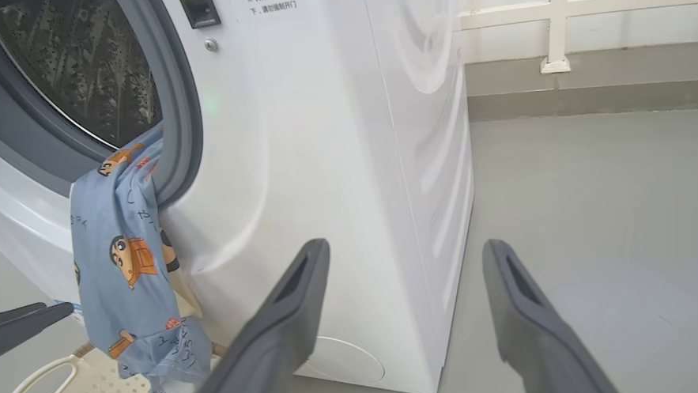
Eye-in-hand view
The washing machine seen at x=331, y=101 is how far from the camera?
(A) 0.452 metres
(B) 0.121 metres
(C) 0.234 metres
C
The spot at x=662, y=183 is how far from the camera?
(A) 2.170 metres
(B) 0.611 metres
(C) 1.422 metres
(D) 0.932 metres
B
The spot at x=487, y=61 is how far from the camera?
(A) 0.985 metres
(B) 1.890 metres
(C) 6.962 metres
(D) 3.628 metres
A
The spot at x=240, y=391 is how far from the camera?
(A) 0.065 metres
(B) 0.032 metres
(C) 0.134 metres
A
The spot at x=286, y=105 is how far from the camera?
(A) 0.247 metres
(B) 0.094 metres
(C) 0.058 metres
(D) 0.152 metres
A
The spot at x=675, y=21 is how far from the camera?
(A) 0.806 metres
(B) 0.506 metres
A
